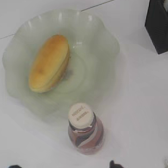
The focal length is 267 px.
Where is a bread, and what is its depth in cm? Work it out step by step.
Location: (48, 63)
Endpoints: (37, 92), (63, 35)
Size in pixels = sqrt((63 - 37)**2 + (92 - 35)**2) = 63 px
True size ~ 11.8 cm
Depth = focal length * true size / size in pixels = 267 * 11.8 / 63 = 50.0 cm
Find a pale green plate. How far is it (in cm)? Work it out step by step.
Location: (102, 47)
Endpoints: (25, 106), (95, 16)
Size in pixels = sqrt((95 - 25)**2 + (106 - 16)**2) = 114 px
True size ~ 21.5 cm
Depth = focal length * true size / size in pixels = 267 * 21.5 / 114 = 50.4 cm
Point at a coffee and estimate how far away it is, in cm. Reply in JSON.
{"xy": [85, 133], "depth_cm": 36.5}
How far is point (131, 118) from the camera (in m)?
0.492
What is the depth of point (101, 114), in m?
0.504
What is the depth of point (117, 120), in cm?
49.5
